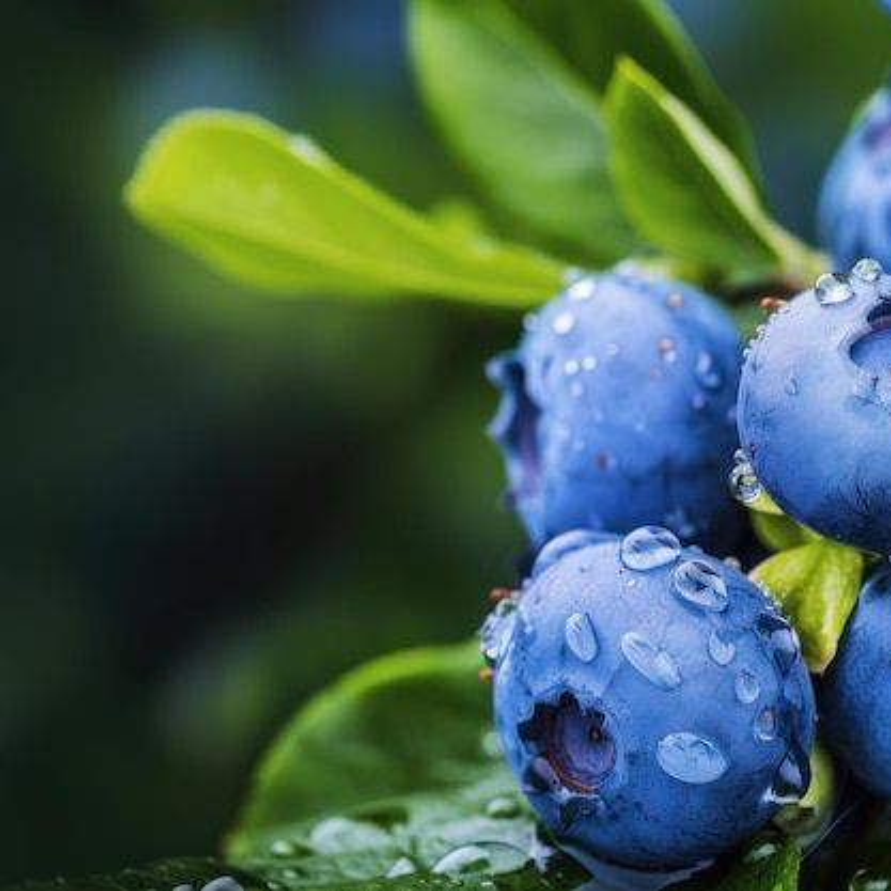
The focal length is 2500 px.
Input: For a 3.1cm opening, is the blueberry at <650, 699> narrow enough?
A: No
B: Yes
Output: B
Input: What's the depth to the blueberry at <650, 699>?
A: 3cm
B: 20cm
C: 5cm
D: 11cm
Output: D
Input: Distance from the blueberry at <650, 699> to the leaf with water droplet at <315, 219>?
A: 3cm
B: 4cm
C: 6cm
Output: B
